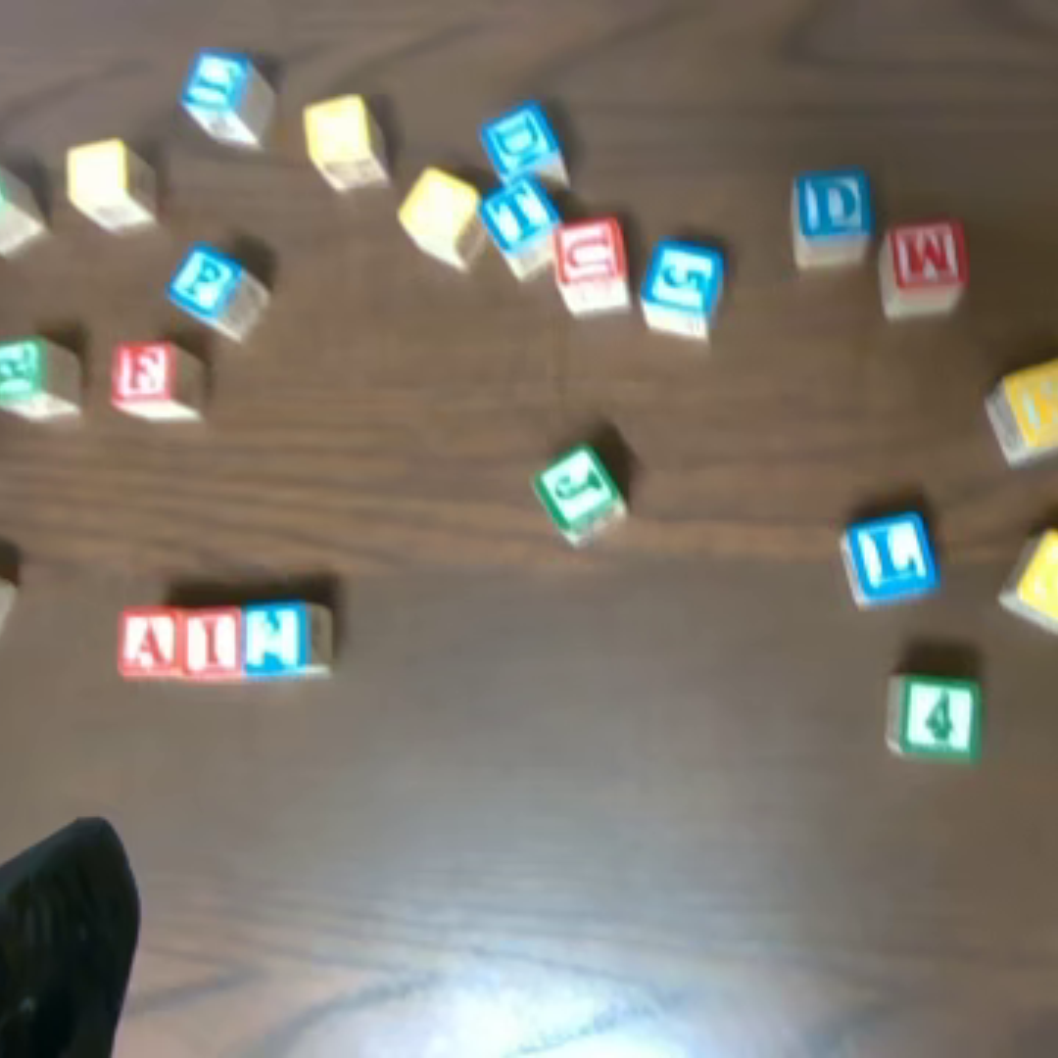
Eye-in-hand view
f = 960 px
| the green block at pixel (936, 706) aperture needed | 3.5 centimetres |
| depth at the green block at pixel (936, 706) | 37.7 centimetres |
